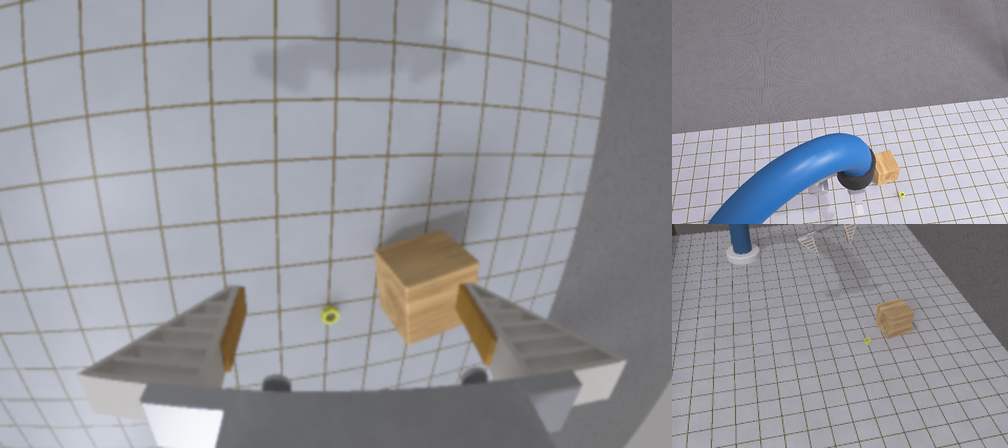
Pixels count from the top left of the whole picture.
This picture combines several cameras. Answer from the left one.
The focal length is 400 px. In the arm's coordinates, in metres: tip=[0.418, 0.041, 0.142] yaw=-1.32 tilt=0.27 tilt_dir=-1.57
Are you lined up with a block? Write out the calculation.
Block: at (423, 283)
Where the gripper would land: (269, 159)
Error right in the picture ≈ 0.086 m
Error up in the picture ≈ -0.074 m
Picture right, in the arm's axes = (cos(yaw), sin(yaw)) = (cos(-1.32), sin(-1.32)) = (0.248, -0.969)
Picture up, in the arm's axes = (-sin(yaw), cos(yaw)) = (0.969, 0.248)
Move = error right × picture right + error up × picture up = 0.086 × (0.248, -0.969) + (-0.074) × (0.969, 0.248) = (-0.050, -0.102) m
Target = tip + move = (0.418, 0.041) + (-0.050, -0.102) = (0.368, -0.061) m
Distance to move = √((-0.050)² + (-0.102)²) = 0.114 m
Lined up (within 0.02 m)? 0.114 ≥ 0.02, so no
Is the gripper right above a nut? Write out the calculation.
Nut: at (330, 319)
Where the gripper would land: (269, 159)
Error right in the picture ≈ 0.039 m
Error up in the picture ≈ -0.130 m
Picture right, in the arm's axes = (cos(yaw), sin(yaw)) = (cos(-1.32), sin(-1.32)) = (0.248, -0.969)
Picture up, in the arm's axes = (-sin(yaw), cos(yaw)) = (0.969, 0.248)
Move = error right × picture right + error up × picture up = 0.039 × (0.248, -0.969) + (-0.130) × (0.969, 0.248) = (-0.116, -0.070) m
Target = tip + move = (0.418, 0.041) + (-0.116, -0.070) = (0.302, -0.029) m
Distance to move = √((-0.116)² + (-0.070)²) = 0.135 m
Lined up (within 0.02 m)? 0.135 ≥ 0.02, so no
